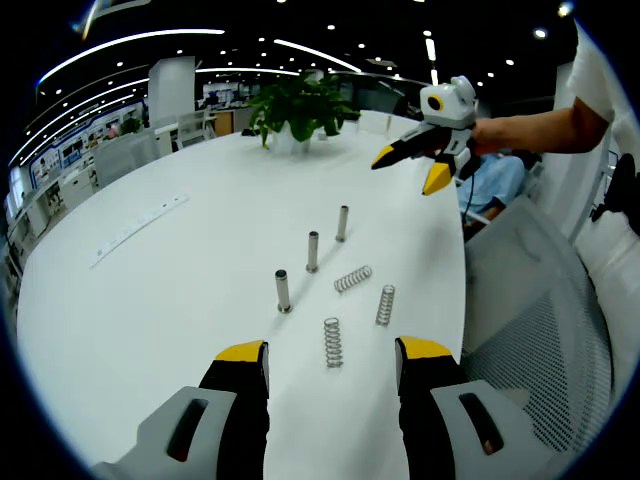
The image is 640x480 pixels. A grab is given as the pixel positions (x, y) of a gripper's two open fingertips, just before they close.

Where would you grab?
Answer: [[267, 295], [299, 291]]

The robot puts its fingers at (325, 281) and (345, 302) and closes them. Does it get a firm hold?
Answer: No

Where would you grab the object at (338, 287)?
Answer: [[347, 272], [363, 285]]

